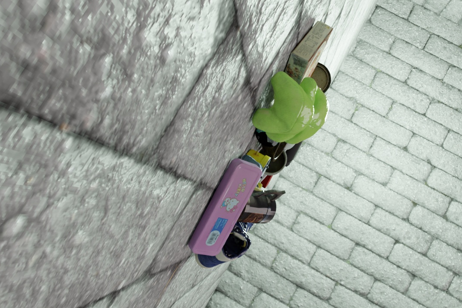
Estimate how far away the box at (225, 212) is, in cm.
82.7
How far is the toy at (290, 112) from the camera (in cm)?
78.7
